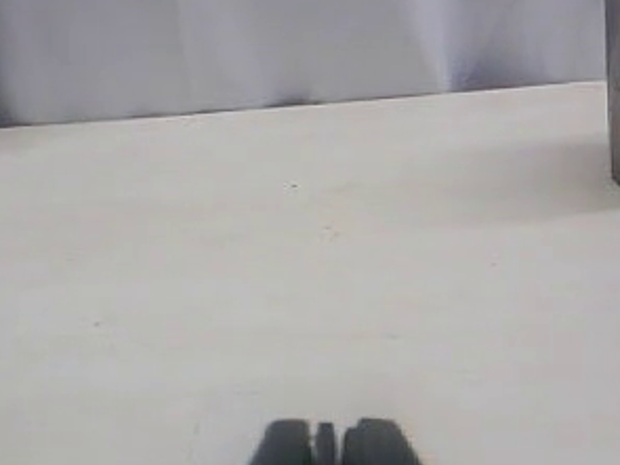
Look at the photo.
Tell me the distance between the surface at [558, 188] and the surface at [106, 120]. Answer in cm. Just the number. 31.1
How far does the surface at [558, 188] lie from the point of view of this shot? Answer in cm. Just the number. 55.4
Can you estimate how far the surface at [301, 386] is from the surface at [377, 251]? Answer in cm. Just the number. 11.0
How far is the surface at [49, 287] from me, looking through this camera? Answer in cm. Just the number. 52.5
